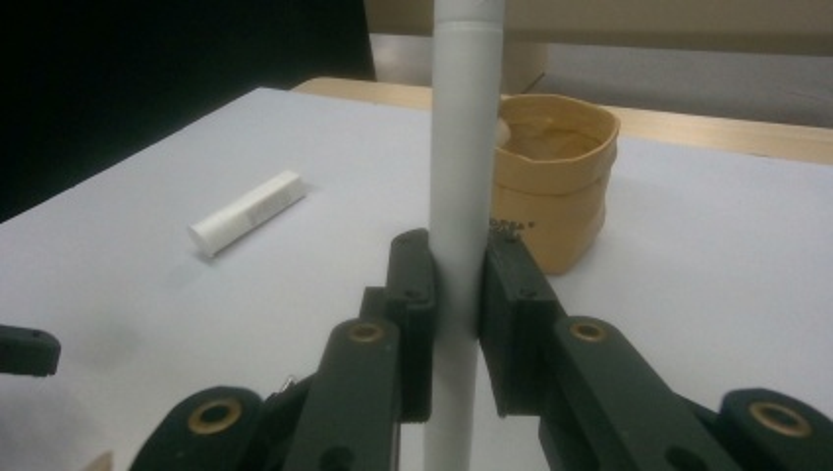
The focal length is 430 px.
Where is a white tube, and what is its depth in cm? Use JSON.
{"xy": [466, 38], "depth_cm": 7.2}
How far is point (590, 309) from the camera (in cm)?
22.4
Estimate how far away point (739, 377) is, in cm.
18.5
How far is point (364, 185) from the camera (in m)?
0.347
